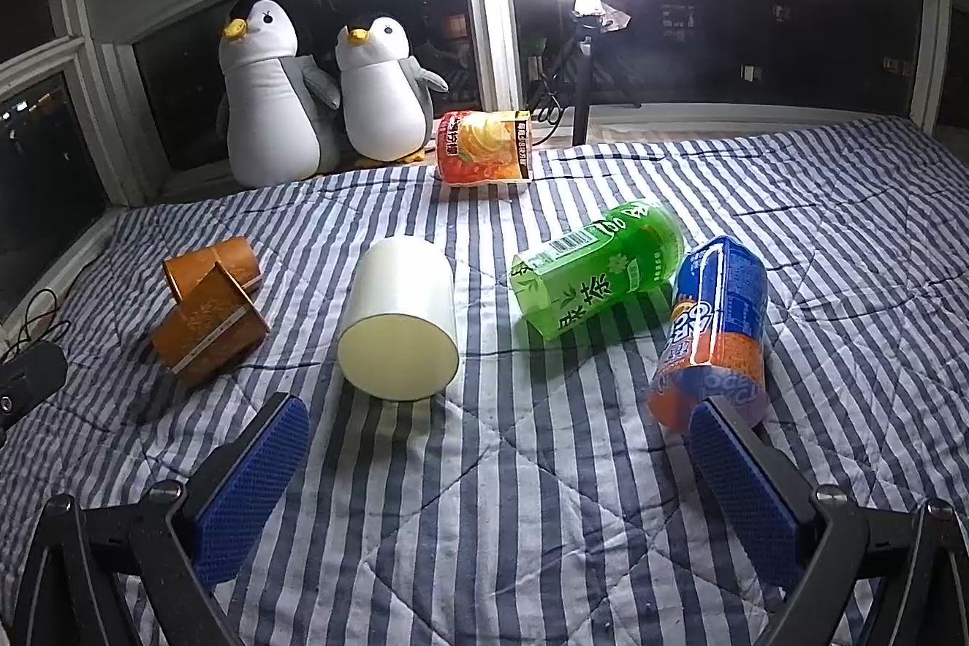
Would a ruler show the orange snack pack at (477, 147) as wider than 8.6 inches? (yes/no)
No
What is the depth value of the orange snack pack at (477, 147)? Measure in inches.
18.0
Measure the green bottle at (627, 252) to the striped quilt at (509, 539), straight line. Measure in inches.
7.7
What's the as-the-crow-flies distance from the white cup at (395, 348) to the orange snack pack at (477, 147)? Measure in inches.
10.5
